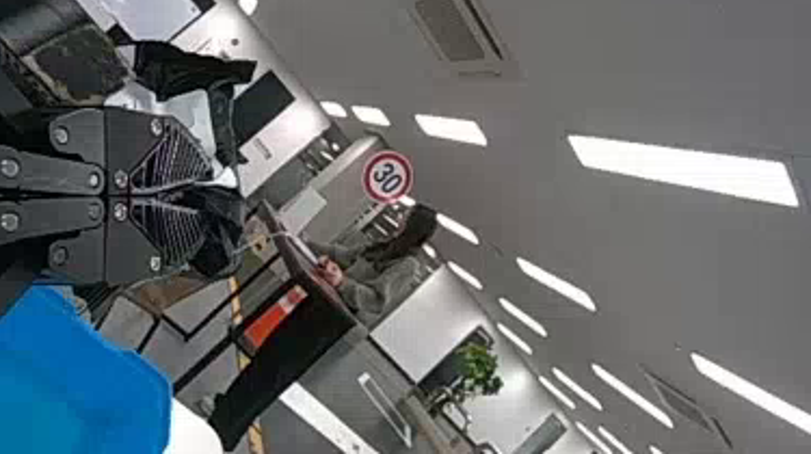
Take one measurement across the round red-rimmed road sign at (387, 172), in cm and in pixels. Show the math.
True span ≈ 46.1 cm
Opposite edges: (387, 150), (387, 202)
Span in the image = 202 − 150 = 52 px
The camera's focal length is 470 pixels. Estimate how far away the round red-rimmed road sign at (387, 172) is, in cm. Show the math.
Depth = focal length × true span ÷ span in the image = 470 × 46.1 ÷ 52 = 416.7 cm
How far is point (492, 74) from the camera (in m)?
3.325
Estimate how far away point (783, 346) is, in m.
2.871
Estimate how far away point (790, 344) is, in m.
2.814
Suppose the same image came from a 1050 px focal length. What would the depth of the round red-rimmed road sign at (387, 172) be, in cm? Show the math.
Depth = focal length × true span ÷ span in the image = 1050 × 46.1 ÷ 52 = 930.9 cm
